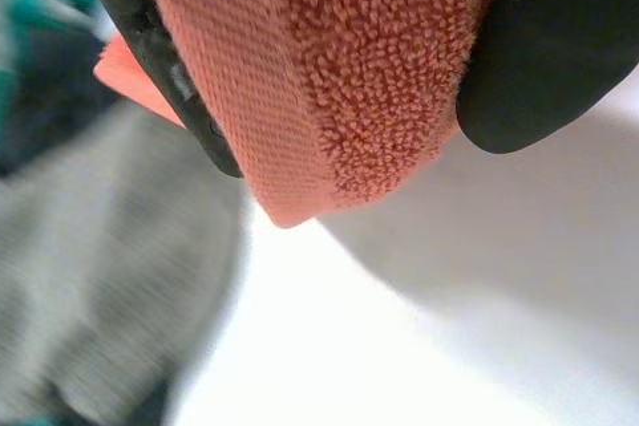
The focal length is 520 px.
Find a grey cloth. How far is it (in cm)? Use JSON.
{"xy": [89, 267], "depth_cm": 25.0}
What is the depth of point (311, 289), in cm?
22.3
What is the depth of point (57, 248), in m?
0.257
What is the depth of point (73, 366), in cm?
24.3
